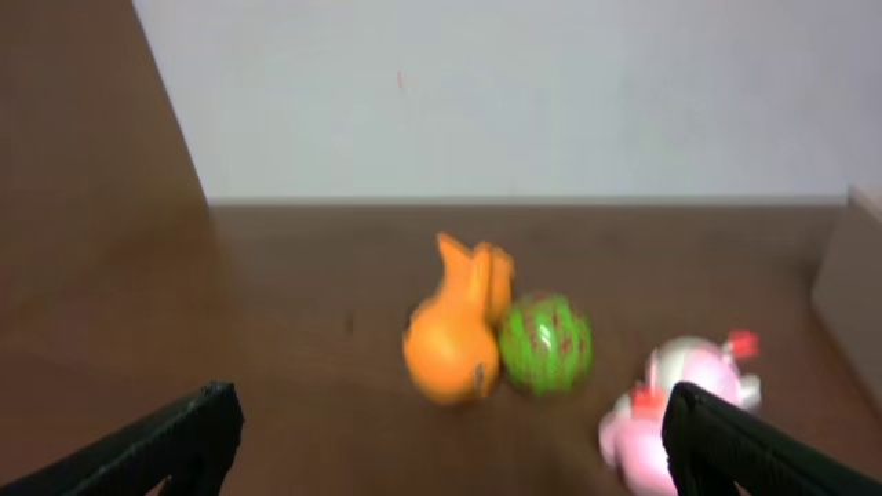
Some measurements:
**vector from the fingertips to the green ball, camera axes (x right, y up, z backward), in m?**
(0.068, -0.021, -0.201)

